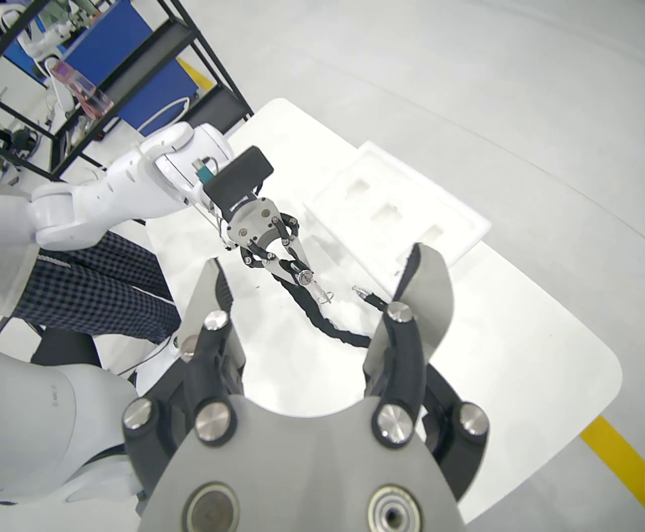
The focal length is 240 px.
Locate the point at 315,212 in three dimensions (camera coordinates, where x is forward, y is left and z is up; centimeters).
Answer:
(52.1, -0.5, 9.3)

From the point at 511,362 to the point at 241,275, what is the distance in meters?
0.539

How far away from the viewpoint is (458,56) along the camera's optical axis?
130.0 centimetres

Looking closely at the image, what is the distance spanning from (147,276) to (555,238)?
5.207 feet

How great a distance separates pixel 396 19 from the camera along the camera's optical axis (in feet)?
5.037

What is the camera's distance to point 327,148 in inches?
23.75

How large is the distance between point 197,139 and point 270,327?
0.364 meters

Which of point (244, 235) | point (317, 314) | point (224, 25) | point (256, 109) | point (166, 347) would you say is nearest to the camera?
point (244, 235)

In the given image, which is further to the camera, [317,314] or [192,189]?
[317,314]

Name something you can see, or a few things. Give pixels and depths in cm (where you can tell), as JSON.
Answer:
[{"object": "key", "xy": [321, 293]}, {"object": "cylinder", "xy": [305, 276], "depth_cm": 29.2}]

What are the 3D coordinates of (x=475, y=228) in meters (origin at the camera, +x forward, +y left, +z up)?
(0.396, -0.278, 0.046)

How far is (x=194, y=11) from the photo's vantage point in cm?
251.5

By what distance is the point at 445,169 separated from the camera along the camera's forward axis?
1130mm

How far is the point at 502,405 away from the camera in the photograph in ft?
1.104

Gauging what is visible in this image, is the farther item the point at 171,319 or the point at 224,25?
the point at 224,25

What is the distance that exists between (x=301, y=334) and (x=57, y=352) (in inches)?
39.61

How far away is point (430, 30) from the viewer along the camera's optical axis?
1.419 metres

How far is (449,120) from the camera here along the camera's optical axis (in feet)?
3.936
